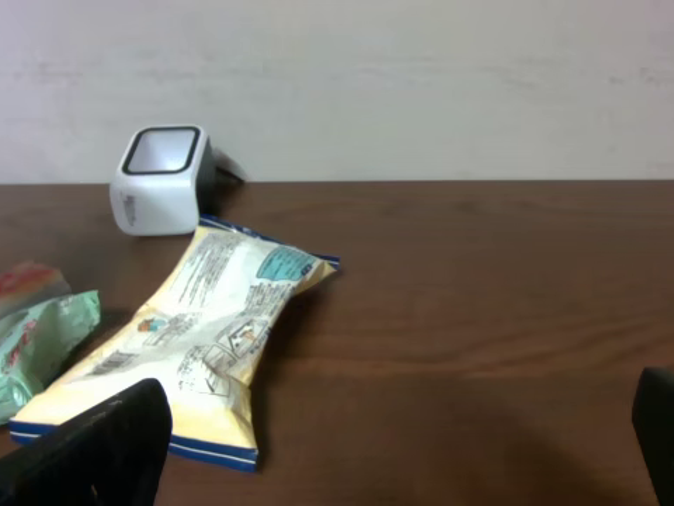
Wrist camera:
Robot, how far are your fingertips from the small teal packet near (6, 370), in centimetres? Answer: 29.7
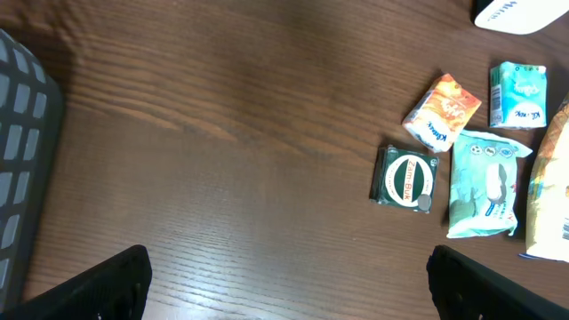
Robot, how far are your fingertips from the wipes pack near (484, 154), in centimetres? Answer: 31.3
